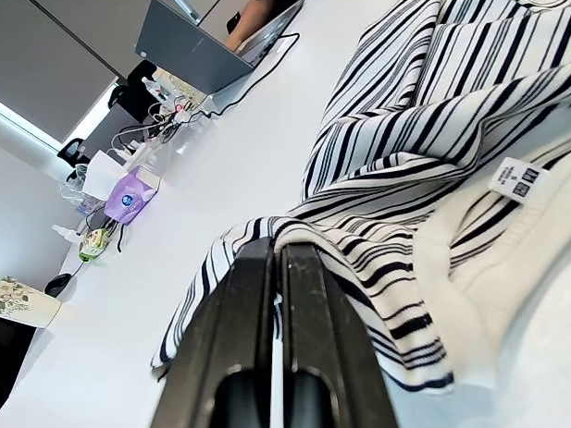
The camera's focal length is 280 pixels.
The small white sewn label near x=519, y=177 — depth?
~12cm
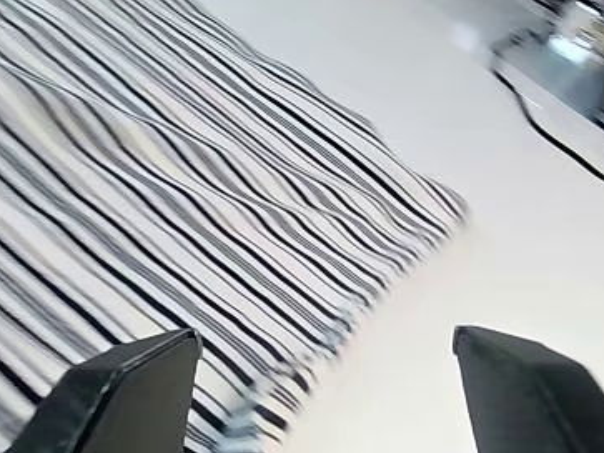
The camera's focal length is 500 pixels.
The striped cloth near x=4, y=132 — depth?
~23cm
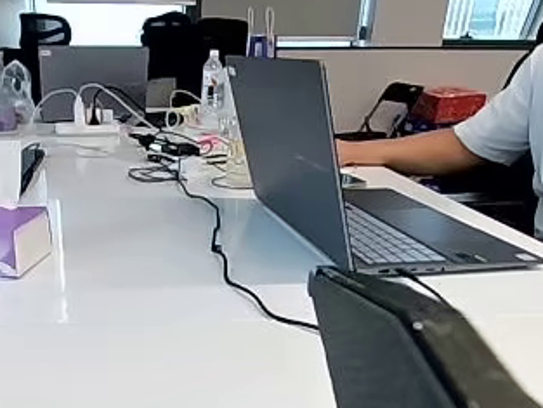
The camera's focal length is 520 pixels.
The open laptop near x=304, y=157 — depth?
~66cm
